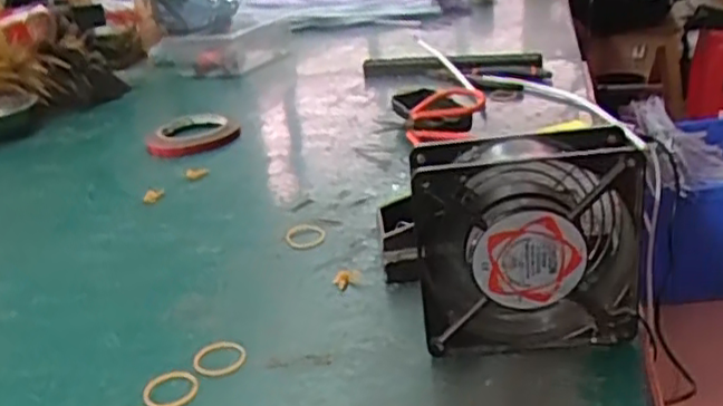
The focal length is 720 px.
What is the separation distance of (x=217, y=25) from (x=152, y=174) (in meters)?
0.590

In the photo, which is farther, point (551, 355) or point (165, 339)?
point (165, 339)

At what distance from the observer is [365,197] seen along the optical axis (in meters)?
0.634

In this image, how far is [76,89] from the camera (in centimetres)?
104.2

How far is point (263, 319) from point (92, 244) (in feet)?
0.762

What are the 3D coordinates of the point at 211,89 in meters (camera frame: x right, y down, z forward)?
(-0.238, -0.180, 1.142)

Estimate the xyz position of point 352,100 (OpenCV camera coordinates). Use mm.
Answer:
(-12, -129, 905)

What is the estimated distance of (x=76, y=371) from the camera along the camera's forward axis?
0.457 m

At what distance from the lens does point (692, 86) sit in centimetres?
227.4

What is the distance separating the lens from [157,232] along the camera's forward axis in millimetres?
637

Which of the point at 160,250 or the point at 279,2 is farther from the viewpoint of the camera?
the point at 279,2

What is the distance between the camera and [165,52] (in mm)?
1193

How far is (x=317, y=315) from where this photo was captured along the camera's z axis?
481 mm

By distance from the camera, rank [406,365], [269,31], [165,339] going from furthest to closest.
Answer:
[269,31], [165,339], [406,365]

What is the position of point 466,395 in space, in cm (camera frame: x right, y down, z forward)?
(5.7, 10.5, 39.1)

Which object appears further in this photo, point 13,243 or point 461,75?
point 461,75

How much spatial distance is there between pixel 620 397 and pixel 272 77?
0.988 metres

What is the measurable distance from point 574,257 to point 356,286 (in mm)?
168

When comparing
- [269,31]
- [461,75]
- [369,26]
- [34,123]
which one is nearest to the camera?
[461,75]

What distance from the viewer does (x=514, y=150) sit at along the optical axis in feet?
1.276

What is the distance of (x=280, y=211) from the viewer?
63.0 centimetres

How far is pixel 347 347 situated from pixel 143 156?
0.468 meters

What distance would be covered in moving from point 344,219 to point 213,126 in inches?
12.89
